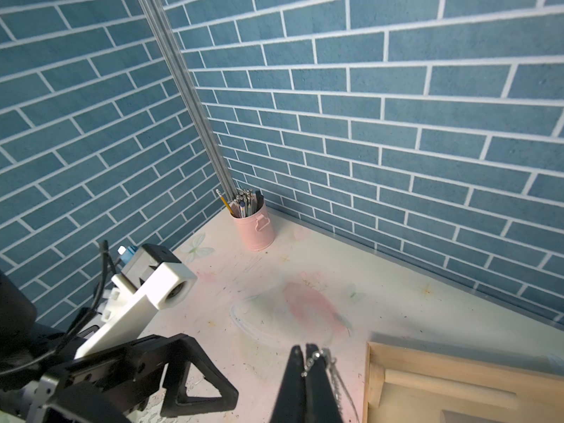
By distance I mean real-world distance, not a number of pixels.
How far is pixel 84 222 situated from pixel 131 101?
30.1 centimetres

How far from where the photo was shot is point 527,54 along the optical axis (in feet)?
0.829

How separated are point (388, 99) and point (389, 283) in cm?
35.2

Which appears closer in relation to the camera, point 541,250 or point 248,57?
point 541,250

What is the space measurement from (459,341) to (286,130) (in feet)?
1.736

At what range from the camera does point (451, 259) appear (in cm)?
46.6

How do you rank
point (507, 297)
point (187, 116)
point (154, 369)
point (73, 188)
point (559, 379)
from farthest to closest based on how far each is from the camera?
1. point (187, 116)
2. point (73, 188)
3. point (507, 297)
4. point (559, 379)
5. point (154, 369)

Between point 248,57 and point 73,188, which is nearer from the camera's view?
point 248,57

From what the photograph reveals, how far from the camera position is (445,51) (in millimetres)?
299

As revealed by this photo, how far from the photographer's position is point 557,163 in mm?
281

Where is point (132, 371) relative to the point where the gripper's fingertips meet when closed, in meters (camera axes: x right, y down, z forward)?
(-0.123, 0.062, 0.096)

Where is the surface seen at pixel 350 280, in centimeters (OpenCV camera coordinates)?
(16.3, 15.0, 53.7)

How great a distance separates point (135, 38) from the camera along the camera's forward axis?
60.3cm

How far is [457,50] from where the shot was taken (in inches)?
11.45

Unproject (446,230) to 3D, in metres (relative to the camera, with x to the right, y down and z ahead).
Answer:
(0.320, 0.034, 0.436)

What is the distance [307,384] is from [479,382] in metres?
0.465

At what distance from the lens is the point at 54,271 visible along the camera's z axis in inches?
23.61

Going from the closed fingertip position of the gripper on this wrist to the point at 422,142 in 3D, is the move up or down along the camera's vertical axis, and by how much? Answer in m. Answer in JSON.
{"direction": "up", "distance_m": 0.159}

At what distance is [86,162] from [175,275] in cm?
56.4

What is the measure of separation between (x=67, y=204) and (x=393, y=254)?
0.777 m

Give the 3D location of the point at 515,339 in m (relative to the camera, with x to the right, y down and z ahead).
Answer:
(0.413, 0.211, 0.381)

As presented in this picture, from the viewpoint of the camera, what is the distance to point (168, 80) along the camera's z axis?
0.677 m

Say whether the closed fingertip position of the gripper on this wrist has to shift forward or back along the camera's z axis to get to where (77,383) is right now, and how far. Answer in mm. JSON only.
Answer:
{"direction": "forward", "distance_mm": 74}

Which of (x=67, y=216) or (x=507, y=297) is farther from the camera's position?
(x=67, y=216)

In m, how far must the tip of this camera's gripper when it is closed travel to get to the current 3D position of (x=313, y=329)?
0.425

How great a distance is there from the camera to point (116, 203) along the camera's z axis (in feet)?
2.169

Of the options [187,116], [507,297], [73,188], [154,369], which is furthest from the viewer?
[187,116]
